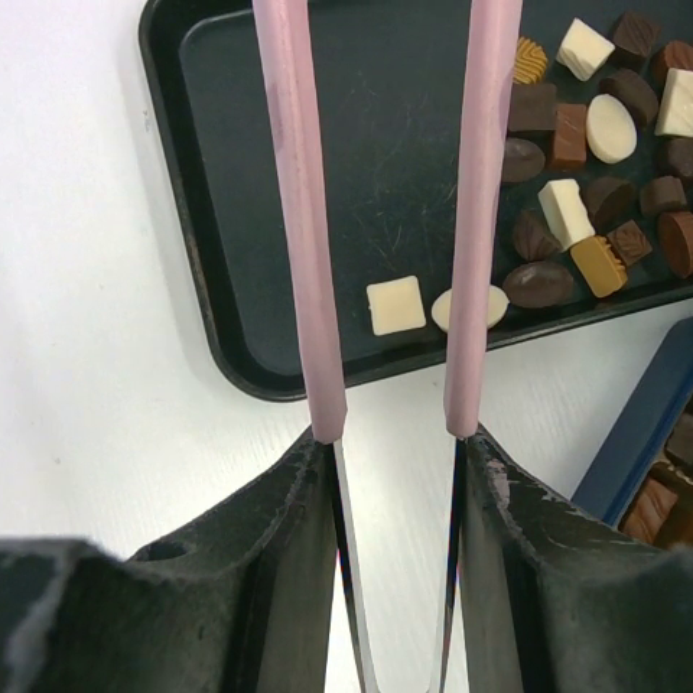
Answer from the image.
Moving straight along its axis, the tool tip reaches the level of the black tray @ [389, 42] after 286 mm.
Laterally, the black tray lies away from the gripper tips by 5 mm left.
